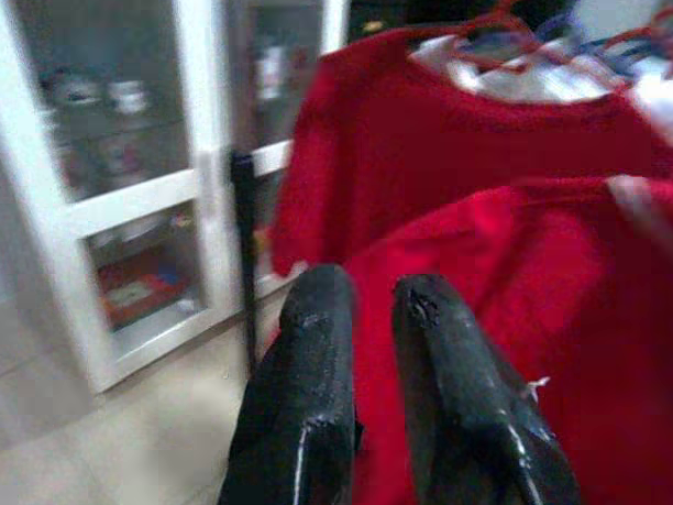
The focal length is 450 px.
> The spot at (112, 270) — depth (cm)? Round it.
~86 cm
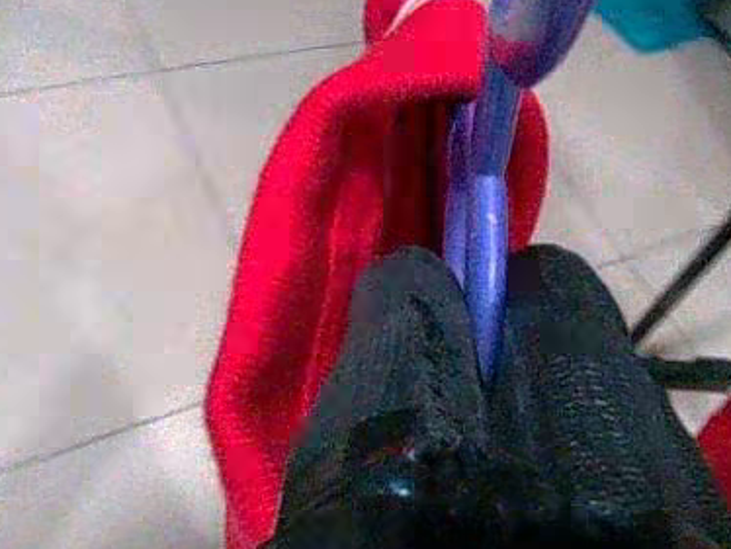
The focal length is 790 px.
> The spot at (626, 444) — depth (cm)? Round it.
~6 cm
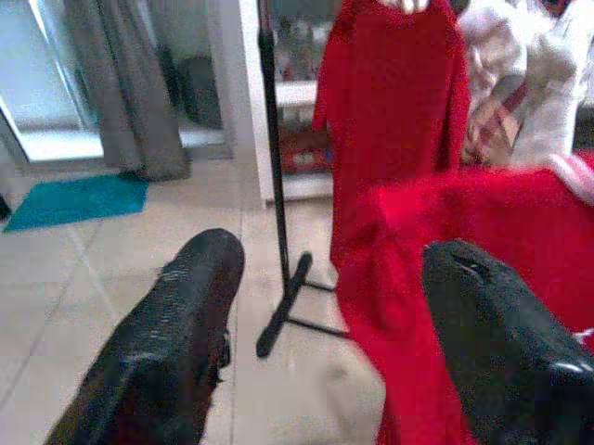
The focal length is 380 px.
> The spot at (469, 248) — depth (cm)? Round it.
~8 cm
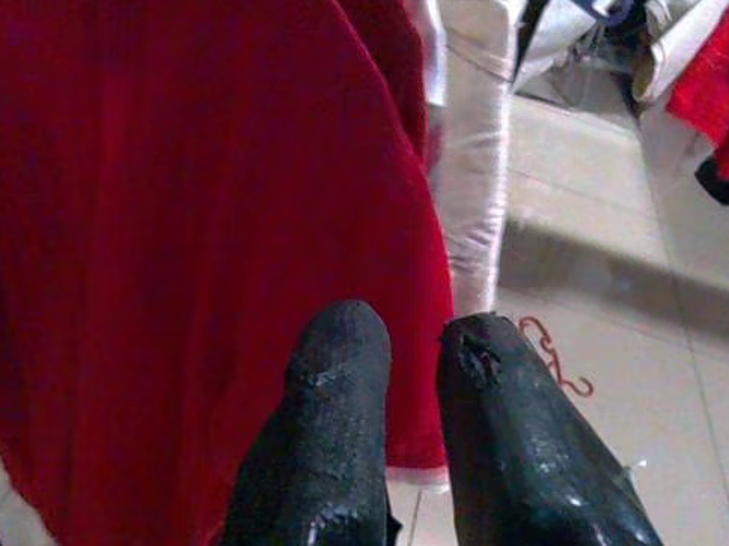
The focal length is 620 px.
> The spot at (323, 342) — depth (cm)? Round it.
~8 cm
